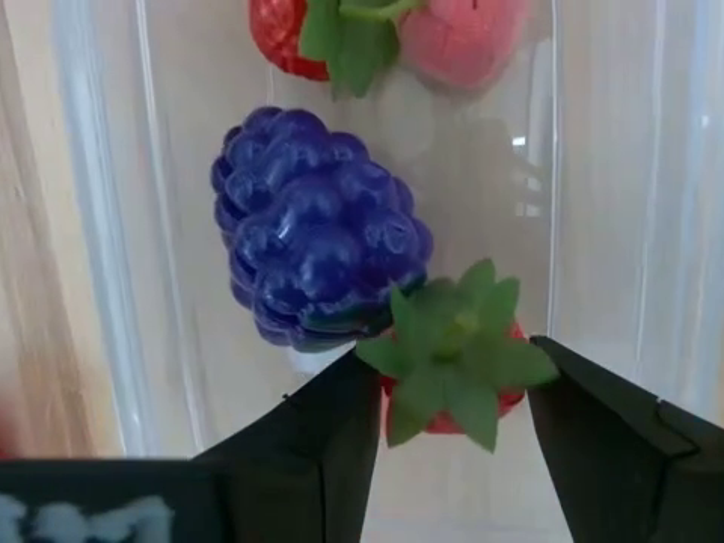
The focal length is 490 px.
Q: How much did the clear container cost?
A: I can't tell that from the photo.
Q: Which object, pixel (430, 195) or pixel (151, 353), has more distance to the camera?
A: Pixel (151, 353) sits farther back.
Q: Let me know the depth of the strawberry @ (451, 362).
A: 0.091 metres from the camera.
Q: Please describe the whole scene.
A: Dark gripper jaws are on either side of a red fruit with a green leafy top, over a clear plastic container. A shiny purple-blue berry-like fruit sits next to it, and red and pink fruits with green leaves are at the top of the view. A light wooden surface shows at the left.
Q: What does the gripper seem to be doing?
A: Picking up or placing toy fruit.
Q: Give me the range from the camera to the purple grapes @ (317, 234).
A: The purple grapes @ (317, 234) sits about 0.102 metres away.
